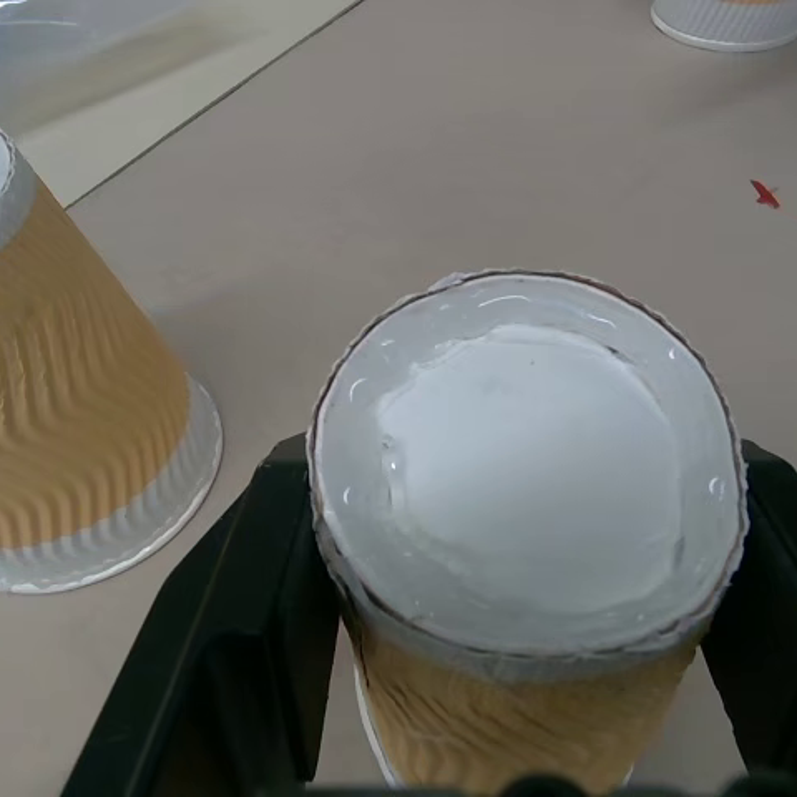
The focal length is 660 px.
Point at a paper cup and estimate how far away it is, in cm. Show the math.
Location: (527, 464)
Endpoints: (316, 532), (744, 532)
Size in pixels = 744 - 316 = 428 px
True size ~ 4.3 cm
Depth = focal length * true size / size in pixels = 660 * 4.3 / 428 = 6.6 cm
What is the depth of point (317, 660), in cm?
7.2
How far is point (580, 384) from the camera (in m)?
0.075
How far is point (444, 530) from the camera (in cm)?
6.6
